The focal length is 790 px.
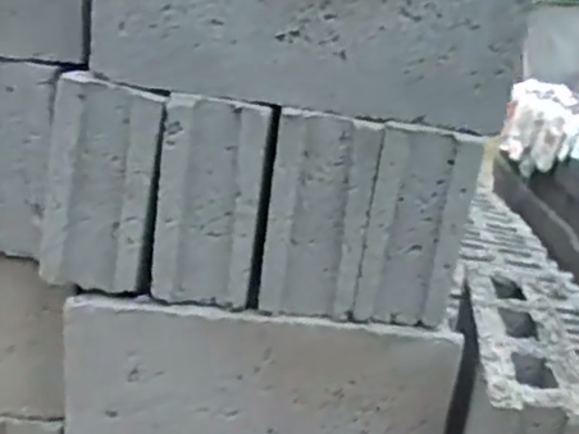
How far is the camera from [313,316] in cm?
79.2

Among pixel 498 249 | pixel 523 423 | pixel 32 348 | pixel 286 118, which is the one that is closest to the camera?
pixel 523 423

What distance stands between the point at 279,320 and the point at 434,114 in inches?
10.01

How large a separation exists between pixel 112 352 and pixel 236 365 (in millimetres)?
126

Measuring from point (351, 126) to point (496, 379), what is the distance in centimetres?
27.3

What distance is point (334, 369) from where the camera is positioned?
0.80m

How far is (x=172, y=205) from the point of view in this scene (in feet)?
2.55

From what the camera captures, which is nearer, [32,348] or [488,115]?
[488,115]

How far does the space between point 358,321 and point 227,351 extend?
13.6 cm

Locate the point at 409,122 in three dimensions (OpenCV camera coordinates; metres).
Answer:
(0.114, -0.089, 0.754)

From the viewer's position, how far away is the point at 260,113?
29.62 inches

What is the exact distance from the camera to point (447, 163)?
29.57 inches

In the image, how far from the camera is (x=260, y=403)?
811 millimetres

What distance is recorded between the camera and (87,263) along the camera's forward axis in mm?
791

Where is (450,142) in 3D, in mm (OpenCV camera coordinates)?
(151, -69, 743)

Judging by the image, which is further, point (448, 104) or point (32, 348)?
point (32, 348)

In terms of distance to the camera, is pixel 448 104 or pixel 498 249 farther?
pixel 498 249

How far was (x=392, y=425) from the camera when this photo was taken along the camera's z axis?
811 millimetres

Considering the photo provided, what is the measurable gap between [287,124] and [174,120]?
0.10 metres

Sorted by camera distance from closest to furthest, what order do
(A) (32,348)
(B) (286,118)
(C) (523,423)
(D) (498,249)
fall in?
(C) (523,423) < (B) (286,118) < (A) (32,348) < (D) (498,249)

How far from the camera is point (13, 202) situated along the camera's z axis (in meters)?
0.86

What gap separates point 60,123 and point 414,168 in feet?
1.10

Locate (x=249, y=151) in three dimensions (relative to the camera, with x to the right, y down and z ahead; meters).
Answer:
(-0.038, -0.061, 0.760)
